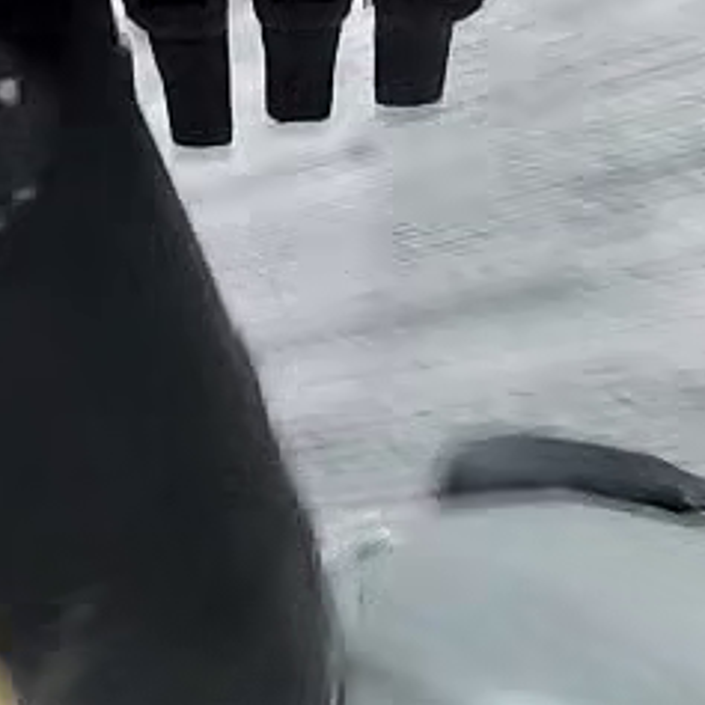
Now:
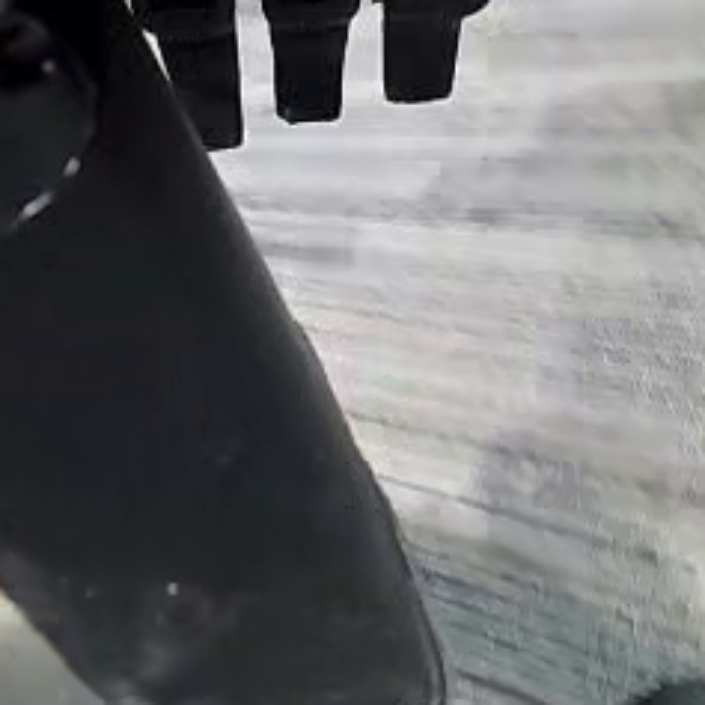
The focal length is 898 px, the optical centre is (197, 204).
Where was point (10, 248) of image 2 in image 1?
on the gripper
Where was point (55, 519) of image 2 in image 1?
on the gripper
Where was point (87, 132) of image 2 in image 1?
on the gripper
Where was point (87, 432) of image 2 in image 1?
on the gripper
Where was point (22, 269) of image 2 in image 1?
on the gripper
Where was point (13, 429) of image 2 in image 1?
on the gripper
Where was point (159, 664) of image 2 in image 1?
on the gripper
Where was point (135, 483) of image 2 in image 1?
on the gripper
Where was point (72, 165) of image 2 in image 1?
on the gripper
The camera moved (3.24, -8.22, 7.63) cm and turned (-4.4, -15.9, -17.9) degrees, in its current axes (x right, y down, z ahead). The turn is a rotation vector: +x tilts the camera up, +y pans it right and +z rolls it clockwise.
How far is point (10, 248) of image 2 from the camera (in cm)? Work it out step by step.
Match in image 1: it moves with the camera, so can't triangulate
Depth ≈ 6.2 cm
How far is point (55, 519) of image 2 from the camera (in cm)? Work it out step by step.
Match in image 1: it moves with the camera, so can't triangulate
Depth ≈ 7.4 cm
